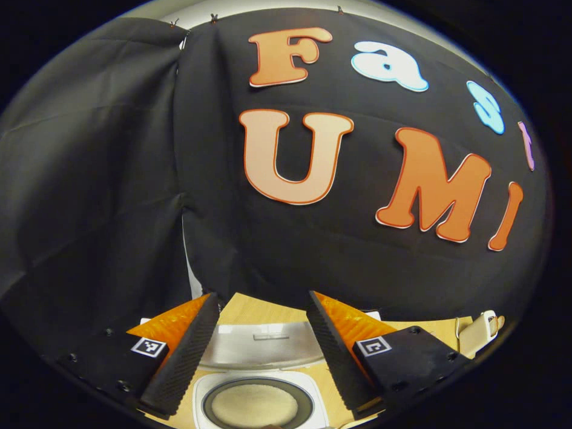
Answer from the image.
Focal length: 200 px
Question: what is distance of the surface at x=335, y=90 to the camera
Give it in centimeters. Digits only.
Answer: 40.5

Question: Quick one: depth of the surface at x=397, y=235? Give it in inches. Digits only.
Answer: 18.8

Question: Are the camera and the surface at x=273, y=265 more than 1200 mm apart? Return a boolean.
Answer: False

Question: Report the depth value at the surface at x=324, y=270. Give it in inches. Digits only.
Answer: 23.6

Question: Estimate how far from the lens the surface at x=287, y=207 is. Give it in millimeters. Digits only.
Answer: 577

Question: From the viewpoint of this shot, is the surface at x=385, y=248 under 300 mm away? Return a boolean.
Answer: False

